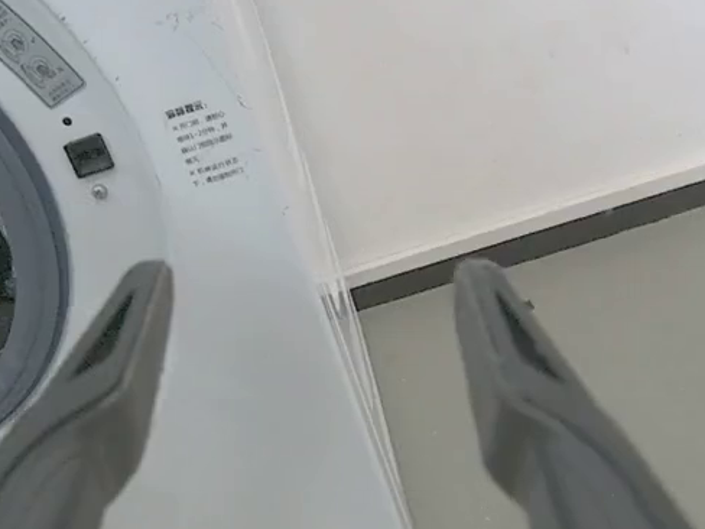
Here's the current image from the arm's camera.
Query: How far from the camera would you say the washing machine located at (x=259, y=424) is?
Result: 18 inches
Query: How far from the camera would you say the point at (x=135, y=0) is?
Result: 13 inches
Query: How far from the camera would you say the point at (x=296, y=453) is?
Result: 19 inches
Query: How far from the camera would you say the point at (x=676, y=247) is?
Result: 39 inches
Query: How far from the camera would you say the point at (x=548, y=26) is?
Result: 33 inches
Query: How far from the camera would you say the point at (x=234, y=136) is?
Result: 15 inches
